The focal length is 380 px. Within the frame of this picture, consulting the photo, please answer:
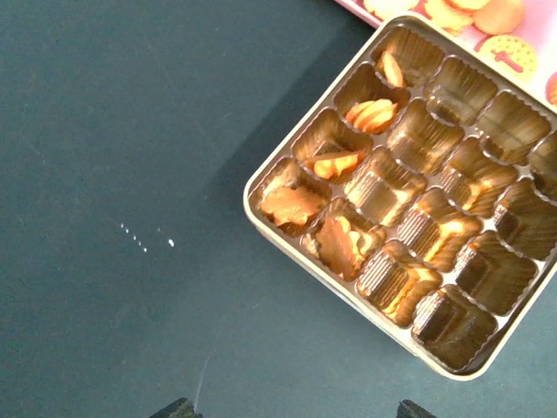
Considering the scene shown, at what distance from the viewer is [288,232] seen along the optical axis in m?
0.250

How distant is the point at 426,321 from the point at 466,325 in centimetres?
2.7

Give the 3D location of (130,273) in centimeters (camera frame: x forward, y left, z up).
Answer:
(29.0, 11.2, -4.8)

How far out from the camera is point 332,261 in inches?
10.24

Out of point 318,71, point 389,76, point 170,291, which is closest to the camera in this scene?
point 389,76

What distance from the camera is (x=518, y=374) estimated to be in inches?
10.32

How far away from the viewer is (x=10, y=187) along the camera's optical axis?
30.7cm

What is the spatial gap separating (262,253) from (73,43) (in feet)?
0.787

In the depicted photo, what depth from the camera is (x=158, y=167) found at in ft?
0.994

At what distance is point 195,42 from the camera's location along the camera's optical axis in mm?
319

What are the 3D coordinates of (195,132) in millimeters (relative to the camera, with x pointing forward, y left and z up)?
(306, 66, 61)

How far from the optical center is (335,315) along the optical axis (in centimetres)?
27.6

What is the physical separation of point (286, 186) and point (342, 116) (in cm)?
6.4

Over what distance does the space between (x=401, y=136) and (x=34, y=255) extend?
0.972 feet

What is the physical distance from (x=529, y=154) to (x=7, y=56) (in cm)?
41.5

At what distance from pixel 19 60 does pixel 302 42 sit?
23.8 cm

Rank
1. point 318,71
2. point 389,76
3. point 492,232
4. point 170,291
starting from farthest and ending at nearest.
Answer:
point 318,71 → point 170,291 → point 389,76 → point 492,232

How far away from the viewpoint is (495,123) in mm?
269

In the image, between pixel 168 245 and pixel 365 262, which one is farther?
pixel 168 245

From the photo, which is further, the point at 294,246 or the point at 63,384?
the point at 63,384

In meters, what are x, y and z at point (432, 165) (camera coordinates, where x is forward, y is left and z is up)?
(0.278, -0.115, 0.032)

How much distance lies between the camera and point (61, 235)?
0.978ft
